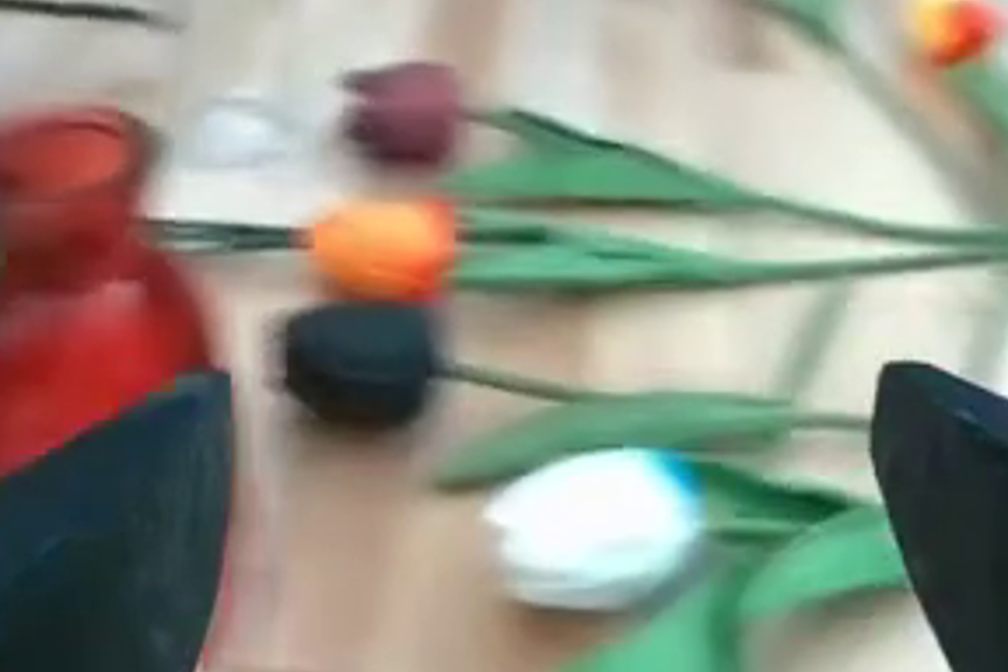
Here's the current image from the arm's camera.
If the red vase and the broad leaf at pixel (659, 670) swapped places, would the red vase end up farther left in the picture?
no
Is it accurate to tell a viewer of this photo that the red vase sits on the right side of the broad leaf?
no
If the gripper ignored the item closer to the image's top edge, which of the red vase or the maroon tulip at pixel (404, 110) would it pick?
the red vase
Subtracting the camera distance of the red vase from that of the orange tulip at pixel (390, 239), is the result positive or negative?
positive
